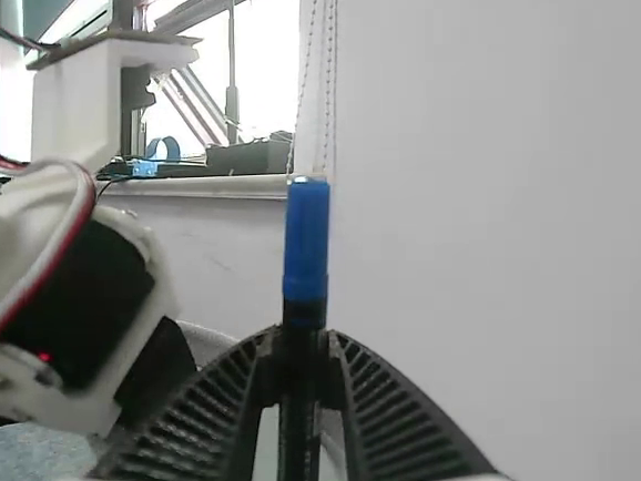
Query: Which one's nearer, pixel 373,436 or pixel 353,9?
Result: pixel 373,436
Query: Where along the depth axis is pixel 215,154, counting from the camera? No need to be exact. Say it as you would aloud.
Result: eighty-seven centimetres
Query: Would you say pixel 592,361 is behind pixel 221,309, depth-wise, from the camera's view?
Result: no
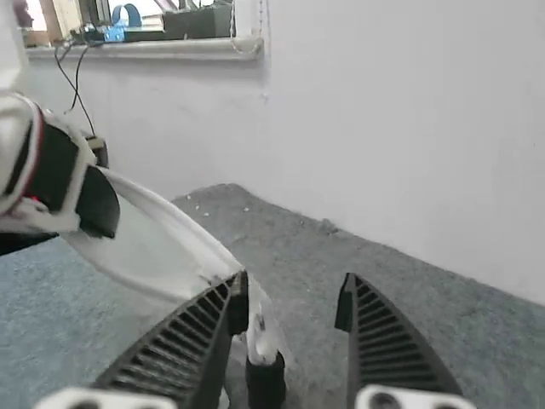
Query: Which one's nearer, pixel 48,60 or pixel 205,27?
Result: pixel 205,27
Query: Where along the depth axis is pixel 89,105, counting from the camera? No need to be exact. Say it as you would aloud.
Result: one hundred twenty-one centimetres
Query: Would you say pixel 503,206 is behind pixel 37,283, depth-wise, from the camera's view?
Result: no
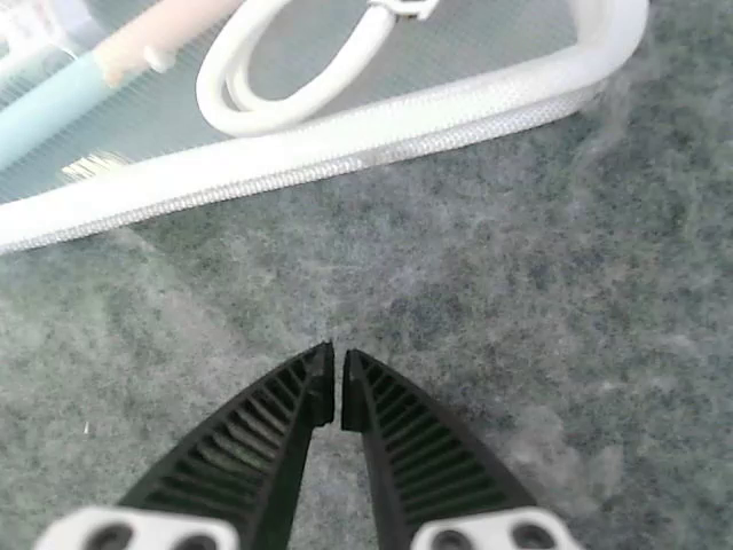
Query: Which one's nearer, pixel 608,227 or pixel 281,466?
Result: pixel 281,466
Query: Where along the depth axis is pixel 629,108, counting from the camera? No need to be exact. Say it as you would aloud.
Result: sixteen centimetres
